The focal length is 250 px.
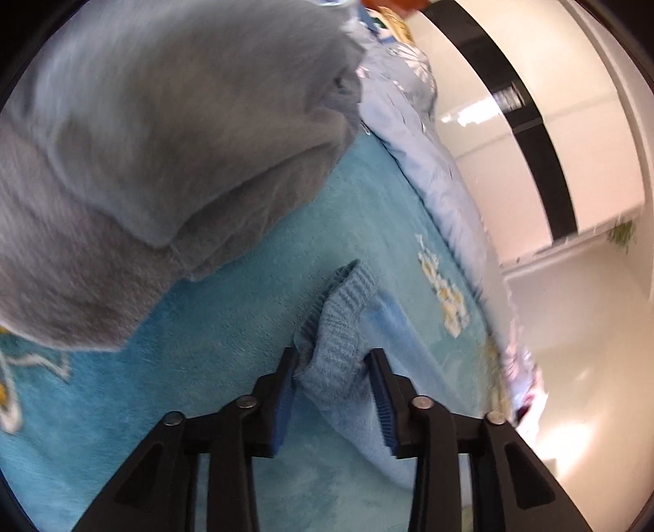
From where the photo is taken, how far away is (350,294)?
0.16 meters

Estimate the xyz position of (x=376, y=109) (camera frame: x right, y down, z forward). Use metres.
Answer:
(0.090, -0.352, 0.398)

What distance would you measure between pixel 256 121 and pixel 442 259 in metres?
0.47

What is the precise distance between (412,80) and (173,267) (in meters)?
0.96

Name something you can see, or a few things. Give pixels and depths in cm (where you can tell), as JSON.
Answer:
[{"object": "folded grey garment", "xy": [143, 143], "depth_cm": 3.5}, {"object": "teal patterned blanket", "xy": [184, 368], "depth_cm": 9.8}, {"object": "light blue knit garment", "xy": [343, 327]}]

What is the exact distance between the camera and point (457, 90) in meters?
1.10

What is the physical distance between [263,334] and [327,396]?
0.162 feet

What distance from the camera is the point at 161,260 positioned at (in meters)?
0.07

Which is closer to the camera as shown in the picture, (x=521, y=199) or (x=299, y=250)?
(x=299, y=250)

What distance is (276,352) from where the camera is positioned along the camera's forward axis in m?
0.14

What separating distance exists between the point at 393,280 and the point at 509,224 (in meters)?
1.90

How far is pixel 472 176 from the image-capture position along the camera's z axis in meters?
1.47

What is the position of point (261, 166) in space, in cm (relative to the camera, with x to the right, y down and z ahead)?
(-2.2, -3.9, 7.2)

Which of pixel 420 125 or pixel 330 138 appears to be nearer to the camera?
pixel 330 138

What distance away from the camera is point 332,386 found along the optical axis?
12.1cm

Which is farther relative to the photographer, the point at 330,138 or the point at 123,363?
the point at 330,138

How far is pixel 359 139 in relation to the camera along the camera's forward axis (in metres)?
0.36

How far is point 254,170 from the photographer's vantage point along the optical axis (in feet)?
0.23
